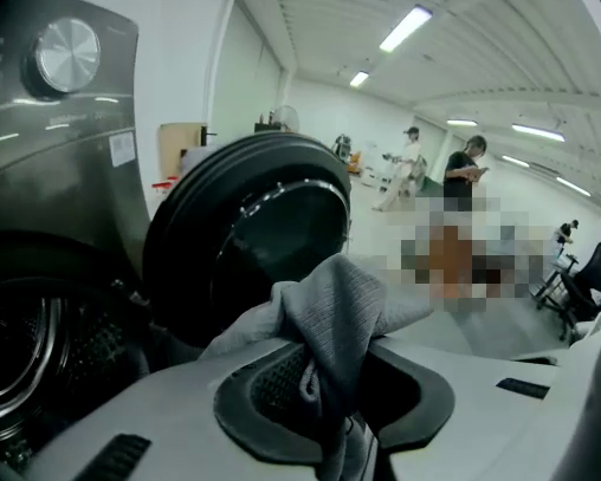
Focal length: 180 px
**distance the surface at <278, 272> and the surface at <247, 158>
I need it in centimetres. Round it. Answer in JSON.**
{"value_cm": 19}

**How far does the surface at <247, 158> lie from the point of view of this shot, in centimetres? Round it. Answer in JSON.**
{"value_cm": 20}

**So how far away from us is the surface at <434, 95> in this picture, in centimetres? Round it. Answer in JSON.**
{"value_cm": 294}

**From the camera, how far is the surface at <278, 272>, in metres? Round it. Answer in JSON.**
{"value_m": 0.32}

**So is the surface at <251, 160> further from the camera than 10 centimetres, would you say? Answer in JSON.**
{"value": true}

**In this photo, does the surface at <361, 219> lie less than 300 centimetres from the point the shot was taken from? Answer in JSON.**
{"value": true}

